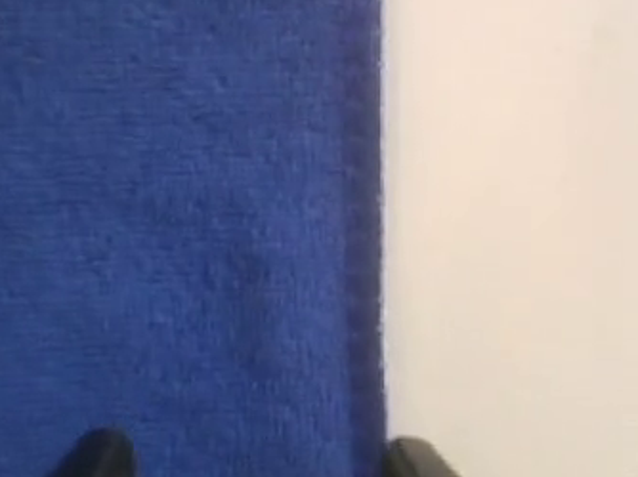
3D dist the point at (x=115, y=220) to the point at (x=239, y=224):
1.8 cm.
the point at (x=239, y=224) z distance from camera:
13.4 cm.
camera depth of the point at (x=56, y=123):
13.0 cm.
the point at (x=115, y=220) range from camera:
13.2 cm.
the point at (x=552, y=121) camera range:
13.9 cm.
